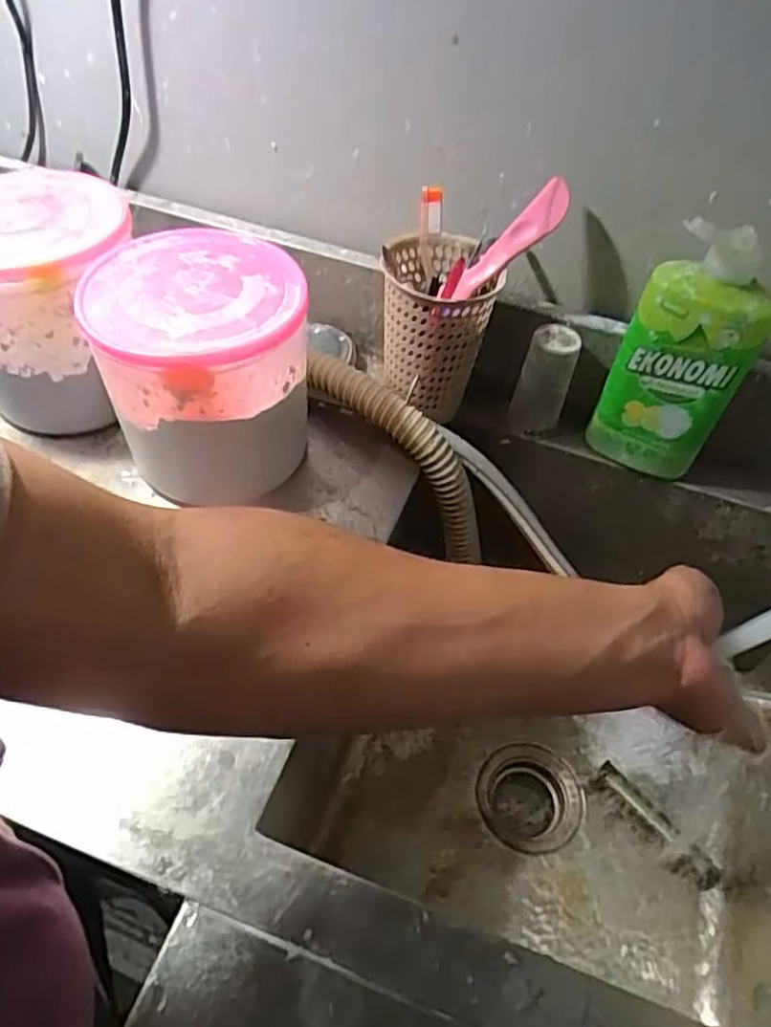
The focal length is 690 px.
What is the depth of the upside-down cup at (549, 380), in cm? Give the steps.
Edge pixels: (562, 324), (526, 435)
Real size ≈ 10.5 cm
Apparent size = sqrt((562 - 526)^2 + (435 - 324)^2) = 117 px
Distance from the camera = focal length * real size / apparent size = 690 * 10.5 / 117 = 61.9 cm
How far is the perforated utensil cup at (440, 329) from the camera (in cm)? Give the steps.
Edge pixels: (443, 233), (443, 424)
Real size ≈ 16.9 cm
Apparent size = 424 - 233 = 191 px
Distance from the camera = focal length * real size / apparent size = 690 * 16.9 / 191 = 61.1 cm
